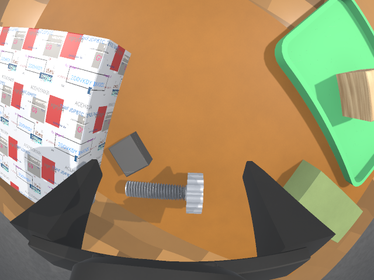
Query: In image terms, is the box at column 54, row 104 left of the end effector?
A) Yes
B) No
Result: A)
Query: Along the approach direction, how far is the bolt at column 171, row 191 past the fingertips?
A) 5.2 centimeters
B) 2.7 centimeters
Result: B)
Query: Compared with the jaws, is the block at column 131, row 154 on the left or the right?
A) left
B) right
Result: A)
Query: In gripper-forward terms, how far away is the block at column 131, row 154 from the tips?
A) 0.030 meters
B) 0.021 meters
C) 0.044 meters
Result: C)
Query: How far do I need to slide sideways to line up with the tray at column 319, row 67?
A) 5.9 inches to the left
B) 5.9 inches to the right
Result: B)
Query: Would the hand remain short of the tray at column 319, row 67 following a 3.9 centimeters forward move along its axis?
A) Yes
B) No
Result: A)
